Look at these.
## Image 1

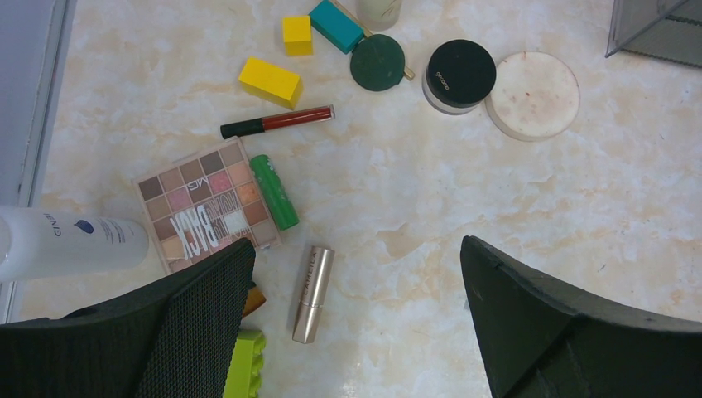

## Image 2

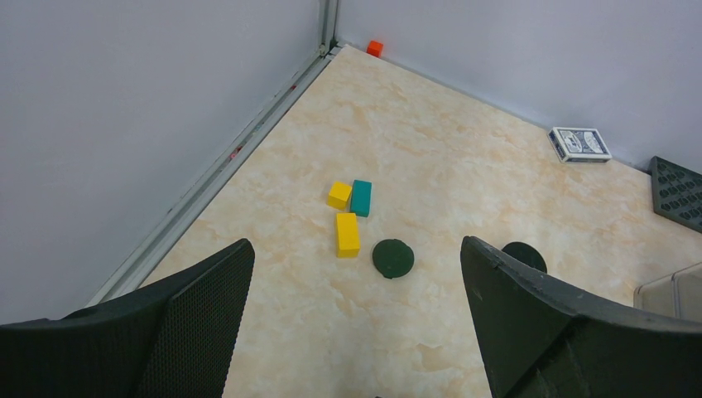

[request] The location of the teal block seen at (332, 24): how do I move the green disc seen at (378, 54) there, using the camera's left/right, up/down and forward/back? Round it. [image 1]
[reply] 0.04 m left / 0.03 m up / 0.00 m back
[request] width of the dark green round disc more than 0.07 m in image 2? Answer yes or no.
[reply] No
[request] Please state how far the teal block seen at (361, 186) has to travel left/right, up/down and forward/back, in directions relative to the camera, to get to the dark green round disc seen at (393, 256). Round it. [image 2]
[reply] 0.04 m right / 0.09 m down / 0.04 m back
